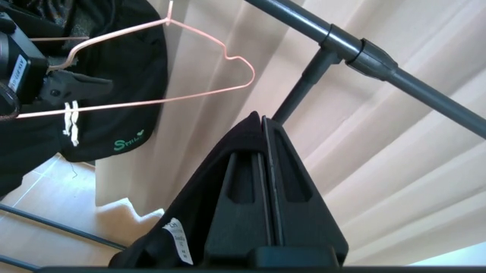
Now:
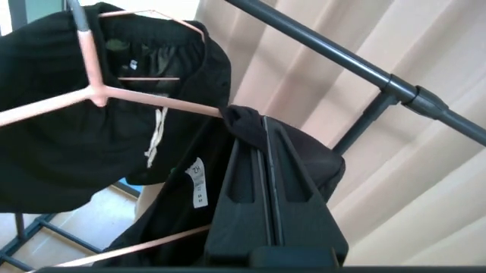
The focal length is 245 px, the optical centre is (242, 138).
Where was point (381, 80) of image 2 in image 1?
[319, 32]
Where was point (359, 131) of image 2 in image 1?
[299, 97]
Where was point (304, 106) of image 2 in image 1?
[255, 63]
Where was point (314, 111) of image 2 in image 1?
[266, 69]
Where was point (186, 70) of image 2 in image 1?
[99, 26]
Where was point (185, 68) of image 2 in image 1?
[99, 24]
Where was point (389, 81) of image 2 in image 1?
[328, 34]
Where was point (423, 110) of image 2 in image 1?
[368, 70]
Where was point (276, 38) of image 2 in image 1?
out of view
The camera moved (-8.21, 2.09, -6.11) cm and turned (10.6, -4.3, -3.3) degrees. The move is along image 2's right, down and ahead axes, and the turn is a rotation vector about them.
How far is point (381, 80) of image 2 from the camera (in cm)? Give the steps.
In image 1: (319, 32)
Lens distortion: small
Corrected for the turn = (319, 32) rotated by (-10.6, 4.3, 3.3) degrees = (339, 85)
Disparity in x = 339 - 381 = -42 px
Pixels from centre = 339 - 242 = 97 px
Depth = (focal length * move right - pixels from centre * move ahead) / disparity = (245 * (-8.21) - 97 * (-6.11)) / (-42) = (-2011.45 - (-592.67)) / (-42) = -1418.78 / (-42) = 33.8 cm
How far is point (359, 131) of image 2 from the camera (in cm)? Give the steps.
In image 1: (299, 97)
Lens distortion: small
Corrected for the turn = (299, 97) rotated by (-10.6, 4.3, 3.3) degrees = (319, 146)
Disparity in x = 319 - 359 = -40 px
Pixels from centre = 319 - 242 = 77 px
Depth = (focal length * move right - pixels from centre * move ahead) / disparity = (245 * (-8.21) - 77 * (-6.11)) / (-40) = (-2011.45 - (-470.47)) / (-40) = -1540.98 / (-40) = 38.5 cm
